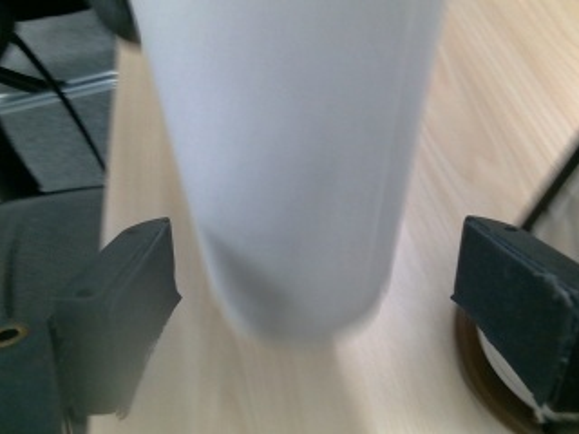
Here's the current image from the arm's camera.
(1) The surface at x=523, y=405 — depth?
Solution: About 17.5 cm
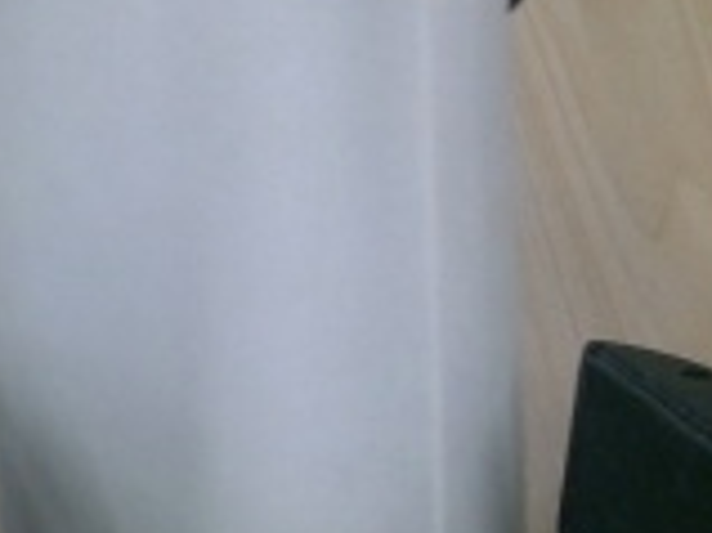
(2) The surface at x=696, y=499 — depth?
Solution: About 8.2 cm
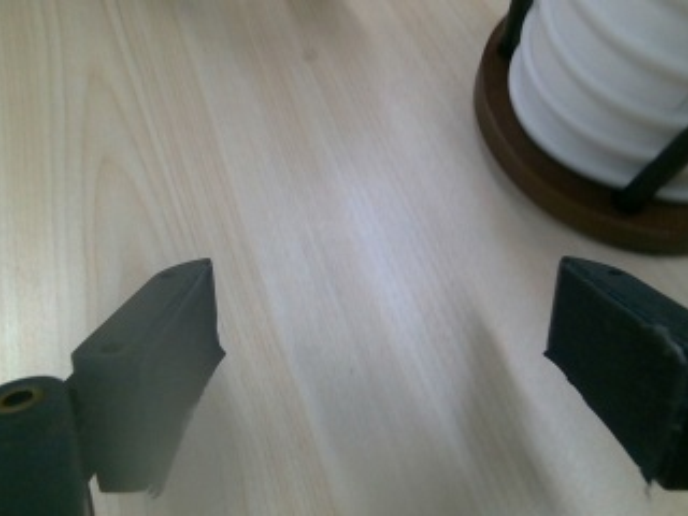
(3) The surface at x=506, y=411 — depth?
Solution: About 12.3 cm
